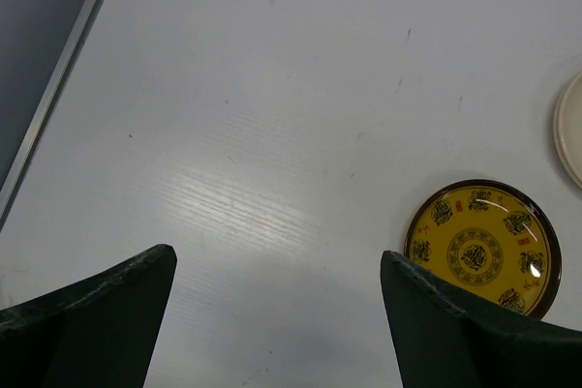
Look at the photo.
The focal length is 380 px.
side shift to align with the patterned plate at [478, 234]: right by 18 cm
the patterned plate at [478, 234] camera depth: 36 cm
